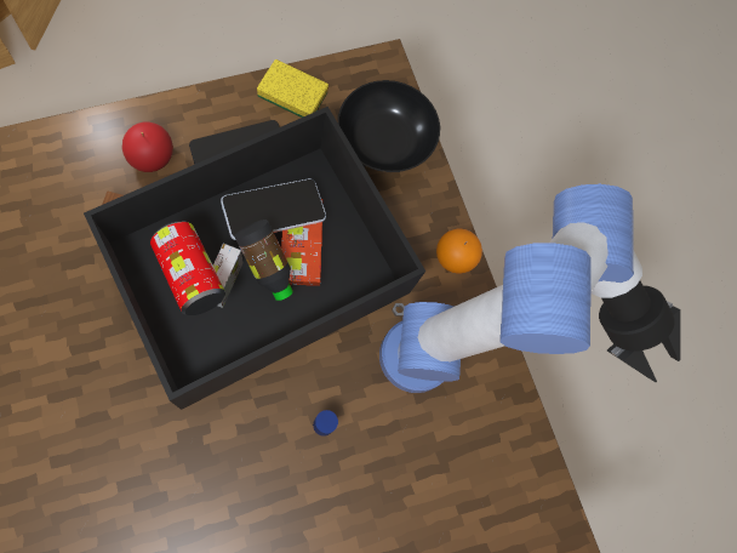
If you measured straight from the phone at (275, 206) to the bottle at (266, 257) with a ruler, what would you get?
Just about 4 inches.
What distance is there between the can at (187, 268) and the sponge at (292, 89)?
About 16 inches apart.
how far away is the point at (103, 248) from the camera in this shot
The depth is 36 inches.
